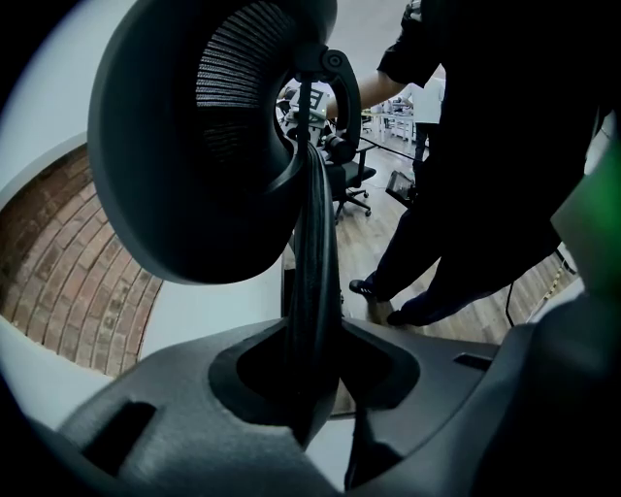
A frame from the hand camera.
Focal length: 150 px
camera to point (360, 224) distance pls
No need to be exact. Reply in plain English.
Measured from the camera, point (360, 224) is 149cm away.
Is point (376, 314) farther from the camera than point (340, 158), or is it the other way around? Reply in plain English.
When point (376, 314) and point (340, 158) are compared by camera distance, the farther is point (376, 314).
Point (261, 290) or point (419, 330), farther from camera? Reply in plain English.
Between point (419, 330) and point (261, 290), the one that lies farther from the camera is point (419, 330).
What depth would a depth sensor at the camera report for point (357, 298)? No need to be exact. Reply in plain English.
Seen from the camera, point (357, 298) lies at a depth of 103cm.
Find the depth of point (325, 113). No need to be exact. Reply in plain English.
The distance between the lens and point (325, 113) is 30cm.
